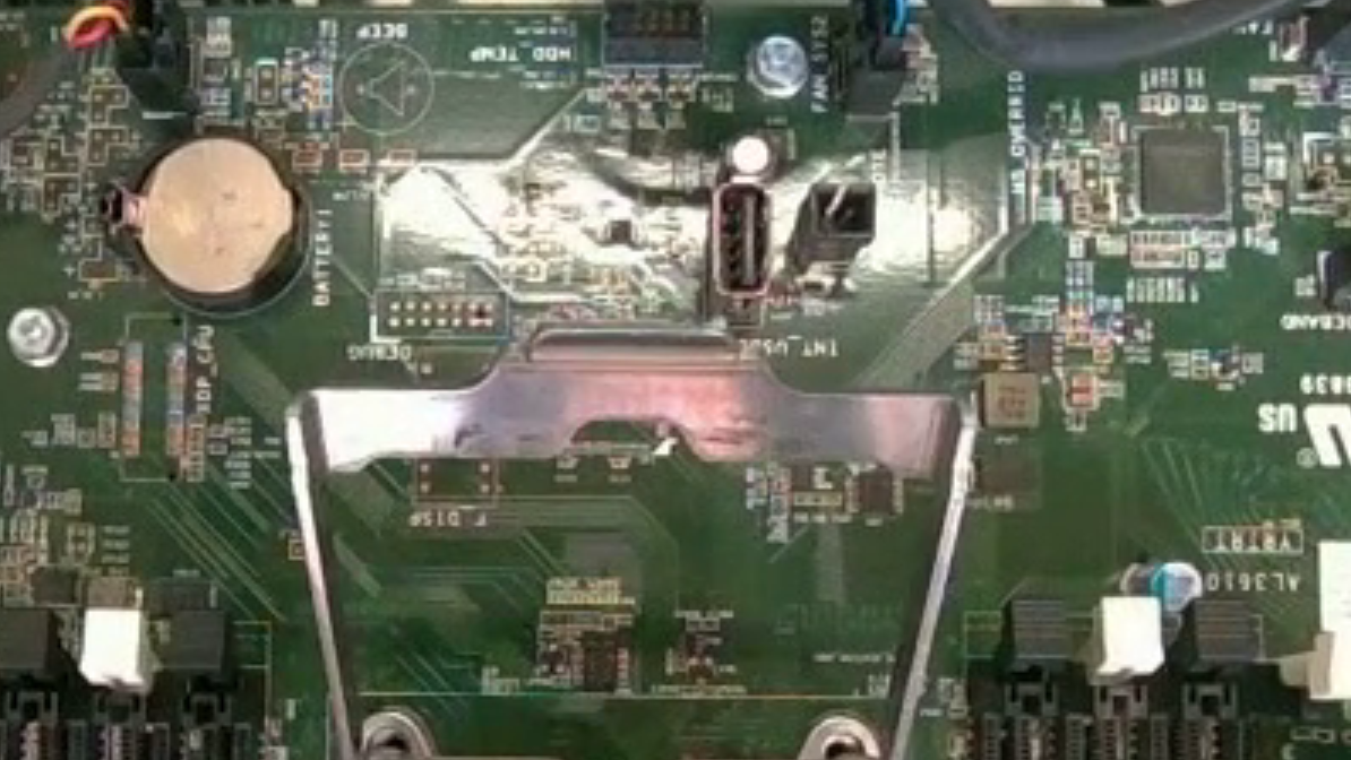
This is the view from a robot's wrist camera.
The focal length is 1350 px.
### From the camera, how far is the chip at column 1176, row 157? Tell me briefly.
The estimated depth of the chip at column 1176, row 157 from the camera is 170 millimetres.

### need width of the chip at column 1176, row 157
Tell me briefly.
For the chip at column 1176, row 157, the width is 11 millimetres.

